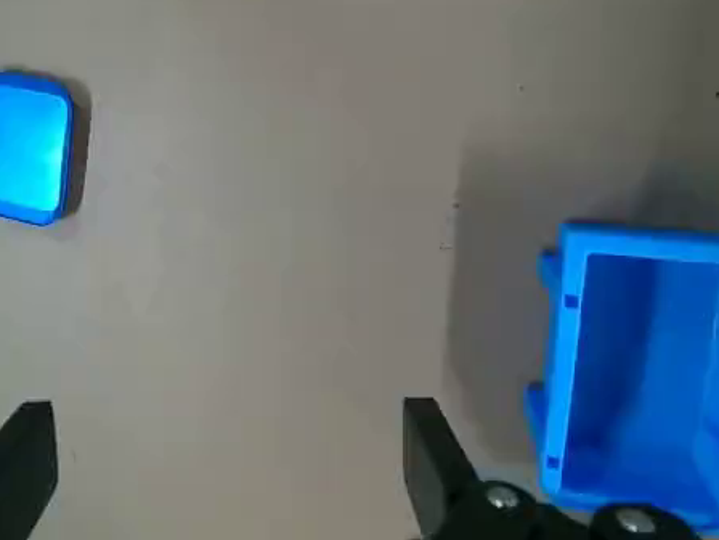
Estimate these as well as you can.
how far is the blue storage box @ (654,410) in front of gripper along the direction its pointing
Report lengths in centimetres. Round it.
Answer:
Approximately 21 cm
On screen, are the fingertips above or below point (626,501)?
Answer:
Above
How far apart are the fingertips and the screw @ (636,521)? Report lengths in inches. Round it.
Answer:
Approximately 4 in
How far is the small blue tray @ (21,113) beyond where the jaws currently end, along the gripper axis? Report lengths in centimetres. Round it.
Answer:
Approximately 32 cm
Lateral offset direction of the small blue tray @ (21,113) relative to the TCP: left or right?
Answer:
Left
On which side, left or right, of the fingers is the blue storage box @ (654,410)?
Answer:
Right
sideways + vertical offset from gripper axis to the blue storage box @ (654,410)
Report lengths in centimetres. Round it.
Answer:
Right 24 cm, down 11 cm
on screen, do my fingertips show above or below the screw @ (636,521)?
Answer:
Above
